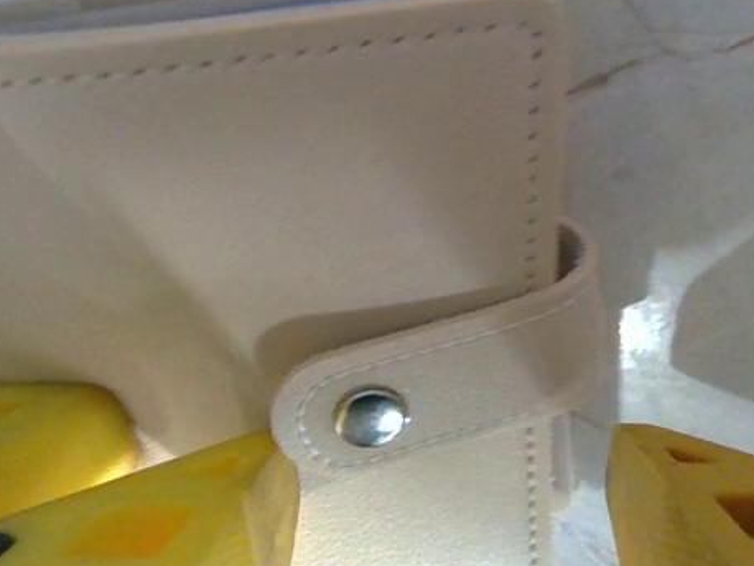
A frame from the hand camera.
<question>If you rotated the image a full 360 degrees, which side of the silver snap button at (371,415) would the beige wallet at (246,196) be on, right or left?</question>
<answer>Left.</answer>
<question>Facing the same way as the lens, would the beige wallet at (246,196) be off to your right or left?</question>
<answer>Left.</answer>
<question>Trimming the picture strip by strip from its bottom, does the silver snap button at (371,415) survive longer than the beige wallet at (246,196)?</question>
<answer>No.</answer>
